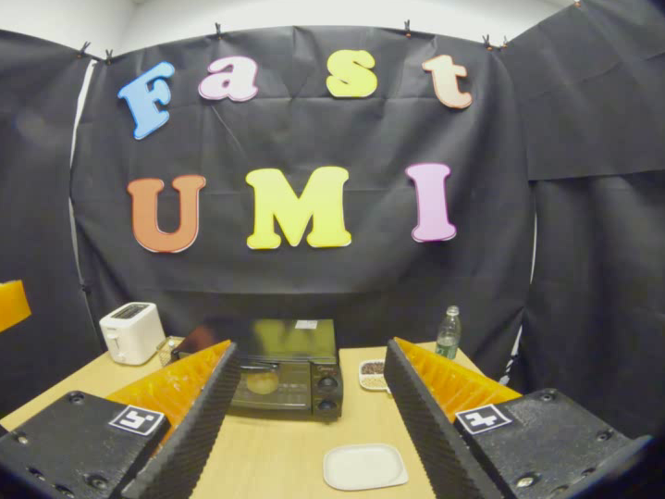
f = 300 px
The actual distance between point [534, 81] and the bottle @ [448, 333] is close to 47.5 in.
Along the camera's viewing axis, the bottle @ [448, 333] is 26.9 in out.
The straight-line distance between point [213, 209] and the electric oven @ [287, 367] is 26.4 in.
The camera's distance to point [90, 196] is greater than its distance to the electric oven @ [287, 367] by 10.1 in.
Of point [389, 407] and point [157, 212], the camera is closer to point [389, 407].
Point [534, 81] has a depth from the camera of 33.2 in.
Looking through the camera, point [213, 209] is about 36.8 in away.
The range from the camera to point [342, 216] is 39.0 in.
